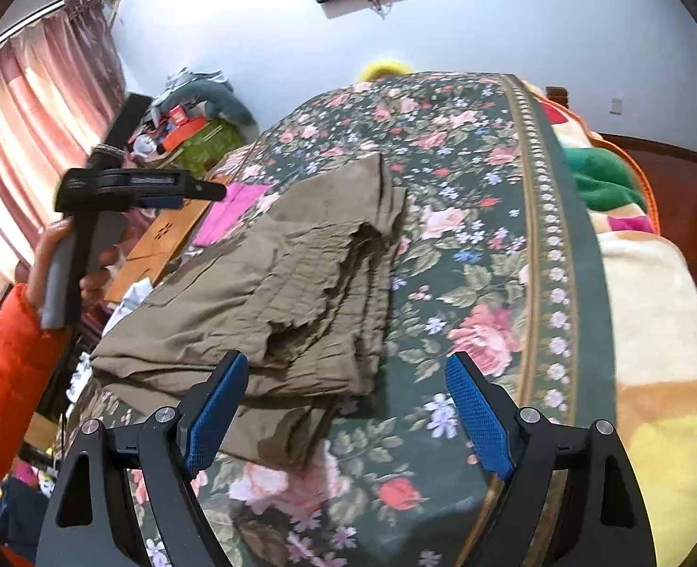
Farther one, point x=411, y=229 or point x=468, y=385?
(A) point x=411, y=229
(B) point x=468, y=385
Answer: A
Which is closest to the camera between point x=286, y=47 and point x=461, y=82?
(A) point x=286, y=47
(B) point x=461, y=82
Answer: B
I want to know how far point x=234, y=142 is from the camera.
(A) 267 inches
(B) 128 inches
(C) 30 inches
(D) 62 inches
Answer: D
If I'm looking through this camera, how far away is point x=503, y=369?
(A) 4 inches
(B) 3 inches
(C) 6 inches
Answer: C
